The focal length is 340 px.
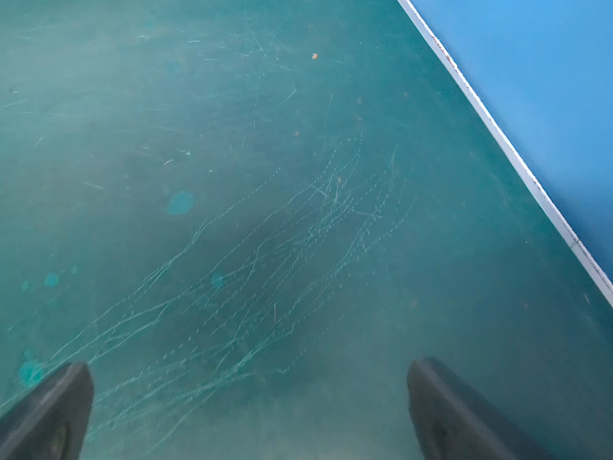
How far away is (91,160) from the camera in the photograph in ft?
0.70

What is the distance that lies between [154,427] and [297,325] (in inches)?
3.71

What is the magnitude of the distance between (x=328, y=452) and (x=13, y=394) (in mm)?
171

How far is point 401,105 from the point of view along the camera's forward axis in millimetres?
297

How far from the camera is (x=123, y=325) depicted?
0.19 meters

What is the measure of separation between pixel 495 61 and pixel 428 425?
279mm

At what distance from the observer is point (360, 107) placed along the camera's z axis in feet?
0.94

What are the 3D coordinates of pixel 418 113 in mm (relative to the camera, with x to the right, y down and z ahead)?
(89, -91, 297)

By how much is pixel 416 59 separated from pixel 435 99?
44 millimetres

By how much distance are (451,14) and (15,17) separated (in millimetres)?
382

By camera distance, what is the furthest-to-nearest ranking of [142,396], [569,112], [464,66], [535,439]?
[464,66] → [569,112] → [535,439] → [142,396]

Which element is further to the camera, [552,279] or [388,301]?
[552,279]

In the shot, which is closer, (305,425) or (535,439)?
(305,425)

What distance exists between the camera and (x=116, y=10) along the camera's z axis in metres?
0.27

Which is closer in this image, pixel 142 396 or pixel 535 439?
pixel 142 396

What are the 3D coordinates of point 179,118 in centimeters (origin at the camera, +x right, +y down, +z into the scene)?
(-9.8, -8.1, 24.2)

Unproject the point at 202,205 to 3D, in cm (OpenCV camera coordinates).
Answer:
(-7.2, -1.6, 22.3)

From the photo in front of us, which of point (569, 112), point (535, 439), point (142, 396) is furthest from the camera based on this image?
point (569, 112)

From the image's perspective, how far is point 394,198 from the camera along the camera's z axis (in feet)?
0.86

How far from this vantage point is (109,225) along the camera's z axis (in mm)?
203

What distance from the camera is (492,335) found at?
9.54 inches

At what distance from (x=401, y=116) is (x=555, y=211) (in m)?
0.12

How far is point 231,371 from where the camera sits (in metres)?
0.19
